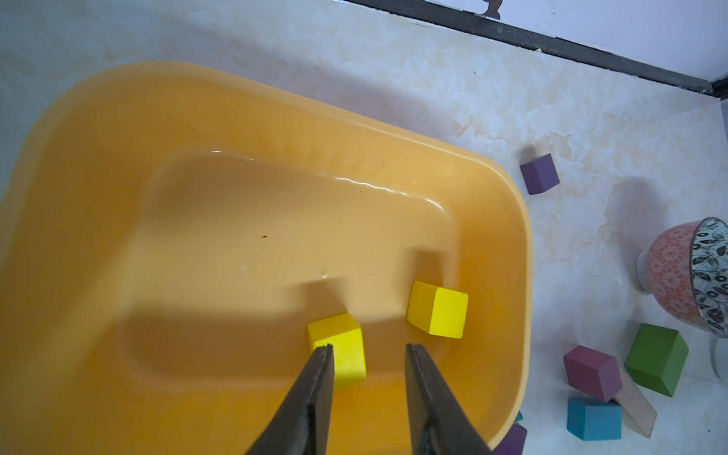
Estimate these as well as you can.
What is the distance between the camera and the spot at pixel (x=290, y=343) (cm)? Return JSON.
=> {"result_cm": 16.7}
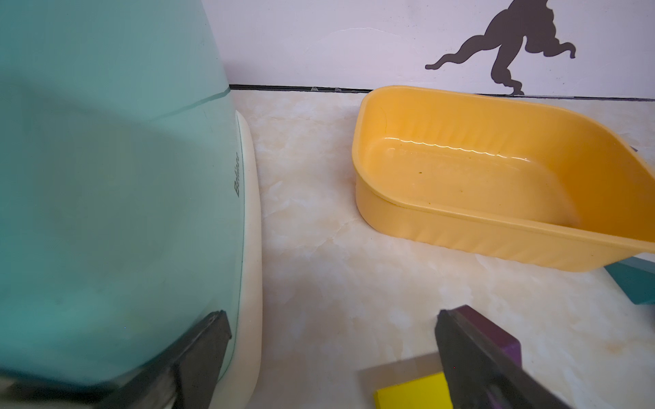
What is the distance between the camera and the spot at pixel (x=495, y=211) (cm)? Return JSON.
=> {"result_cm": 23.5}
